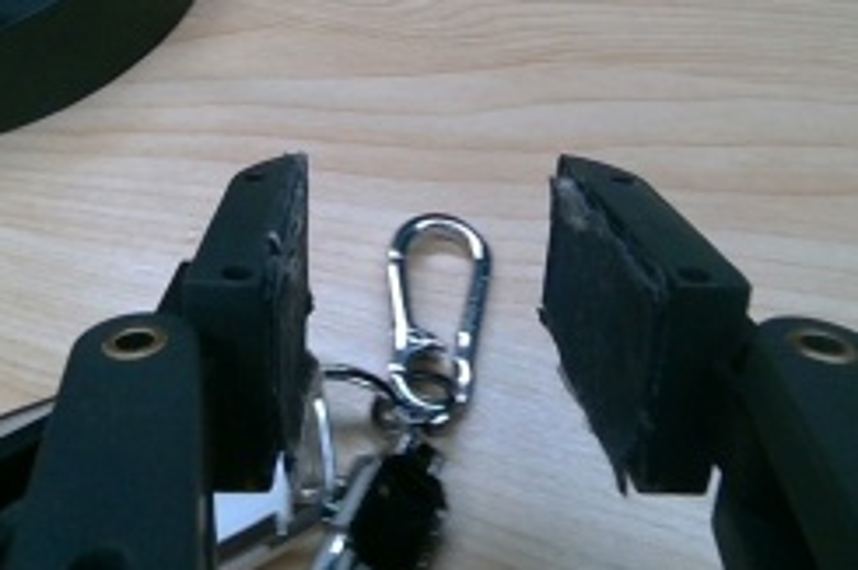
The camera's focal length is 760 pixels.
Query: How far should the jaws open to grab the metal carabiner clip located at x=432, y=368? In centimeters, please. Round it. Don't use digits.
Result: Two centimetres
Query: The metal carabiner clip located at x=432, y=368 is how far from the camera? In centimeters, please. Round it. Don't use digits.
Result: Fifteen centimetres
